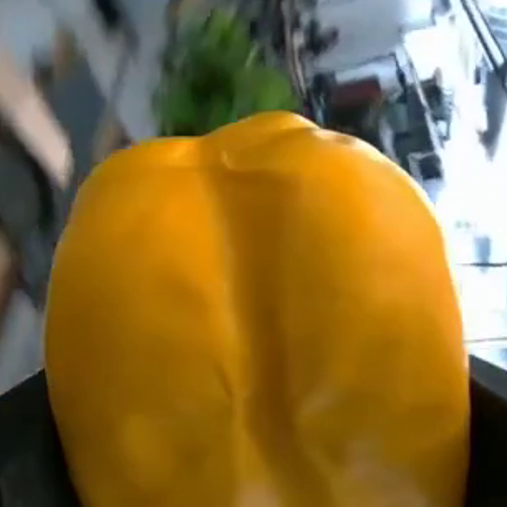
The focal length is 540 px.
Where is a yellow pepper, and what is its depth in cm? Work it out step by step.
Pixel: (259, 358)
Edges: (47, 336), (461, 336)
Apparent size = 461 - 47 = 414 px
True size ≈ 5.7 cm
Distance from the camera = focal length · true size / apparent size = 540 · 5.7 / 414 = 7.4 cm
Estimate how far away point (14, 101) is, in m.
0.768
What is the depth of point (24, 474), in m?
0.064
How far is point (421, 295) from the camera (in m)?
0.072
